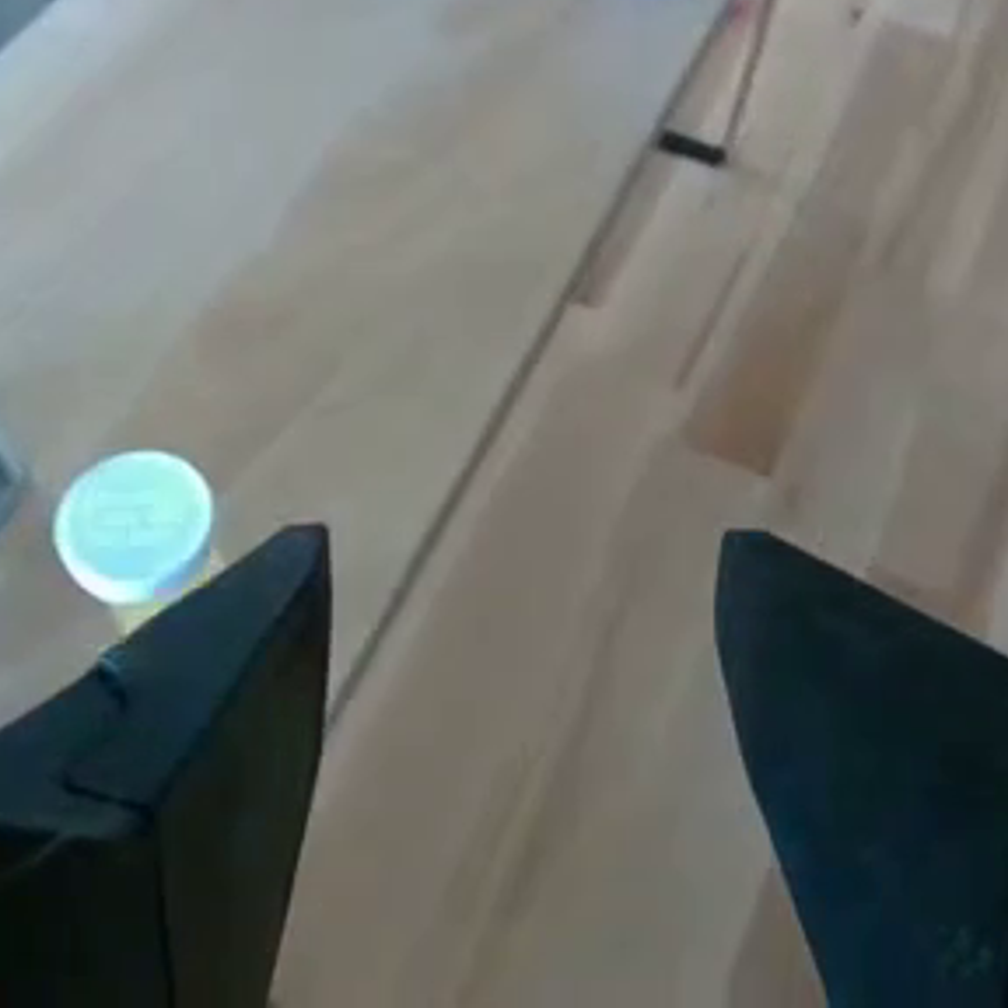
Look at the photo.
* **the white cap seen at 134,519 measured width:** 0.03 meters.
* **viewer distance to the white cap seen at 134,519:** 0.19 meters.
